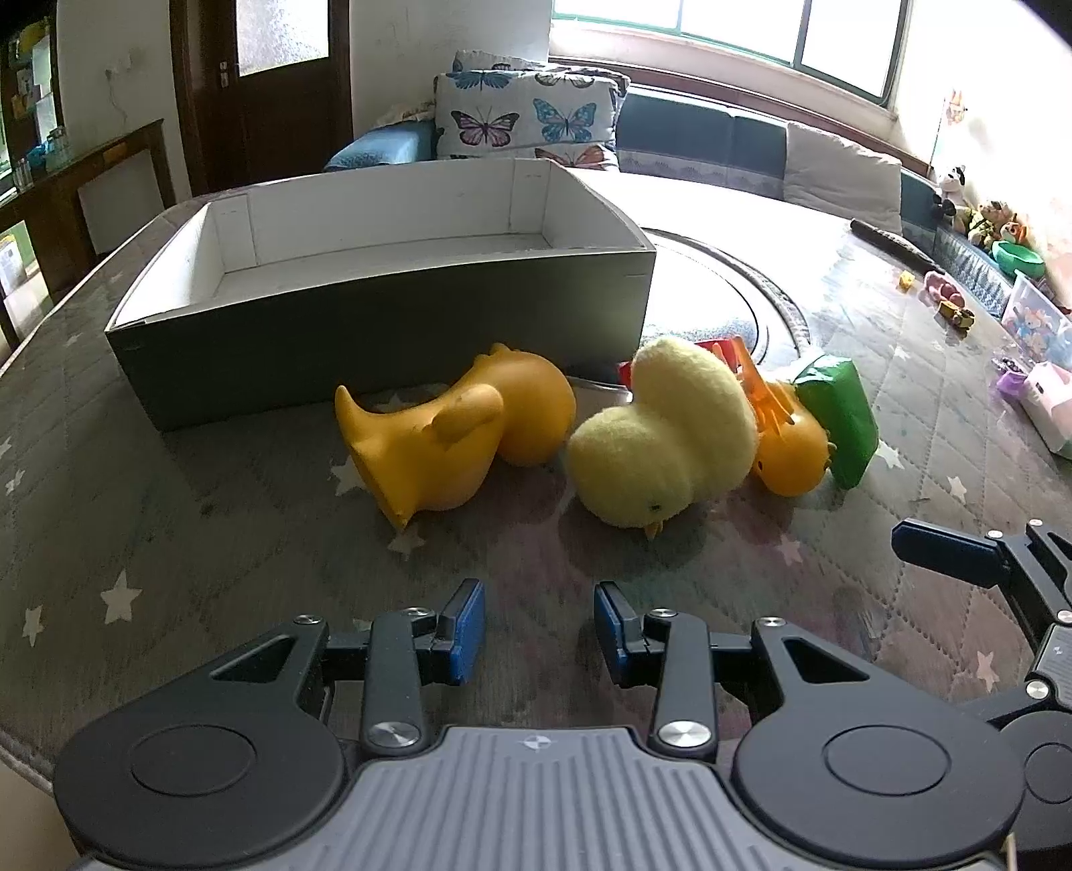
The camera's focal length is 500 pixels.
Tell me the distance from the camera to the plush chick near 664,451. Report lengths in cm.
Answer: 17
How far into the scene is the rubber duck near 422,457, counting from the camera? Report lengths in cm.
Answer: 17
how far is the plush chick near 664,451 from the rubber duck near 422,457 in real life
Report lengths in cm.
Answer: 8
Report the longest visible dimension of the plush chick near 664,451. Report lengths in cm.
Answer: 8
